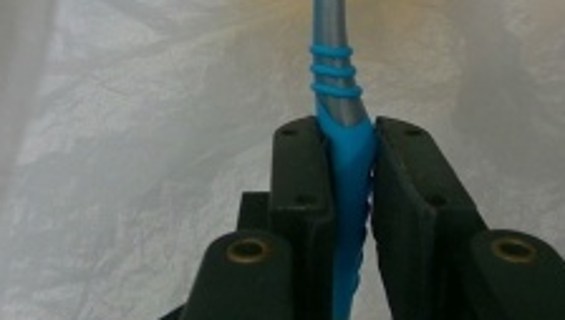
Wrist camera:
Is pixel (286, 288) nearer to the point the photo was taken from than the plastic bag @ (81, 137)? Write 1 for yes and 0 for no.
1
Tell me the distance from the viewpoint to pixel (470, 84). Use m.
About 0.192 metres.
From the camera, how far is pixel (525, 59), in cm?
About 19.3 centimetres.
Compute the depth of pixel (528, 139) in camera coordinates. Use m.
About 0.183 metres.
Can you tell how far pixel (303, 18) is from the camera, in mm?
About 213 millimetres.
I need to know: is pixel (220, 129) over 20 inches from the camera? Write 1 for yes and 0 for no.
0
